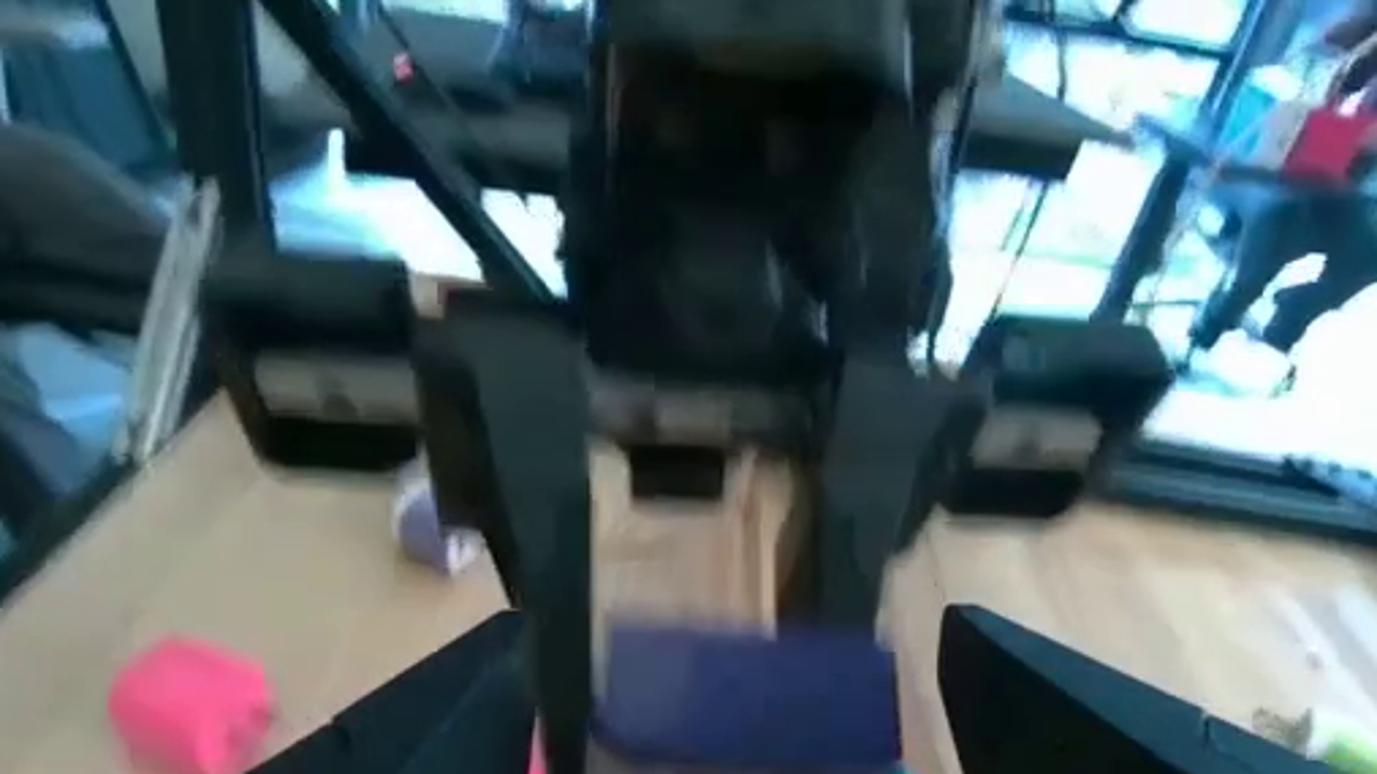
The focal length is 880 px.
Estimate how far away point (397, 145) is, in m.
0.452
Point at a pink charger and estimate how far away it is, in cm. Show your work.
Position in the image: (194, 693)
Opposite edges: (120, 675), (261, 738)
Apparent size = sqrt((261 - 120)^2 + (738 - 675)^2) = 154 px
Actual size: about 5.2 cm
Depth = focal length * actual size / apparent size = 880 * 5.2 / 154 = 29.7 cm
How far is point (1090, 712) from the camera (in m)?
0.076
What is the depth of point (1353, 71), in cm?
196.8
